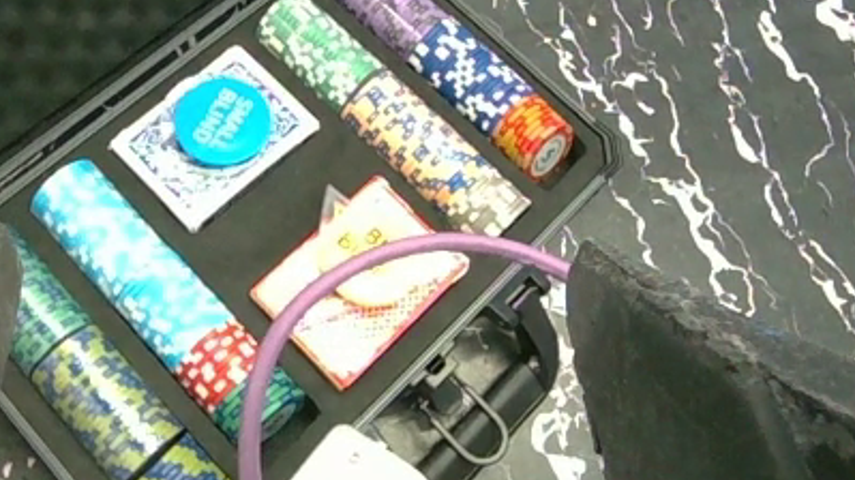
[request] Does the blue button at (219, 114) measure less than 3 cm from side to side? Reply YES or NO.
[reply] NO
[request] How far does the blue button at (219, 114) lie from the point of view of this shot?
[reply] ~47 cm
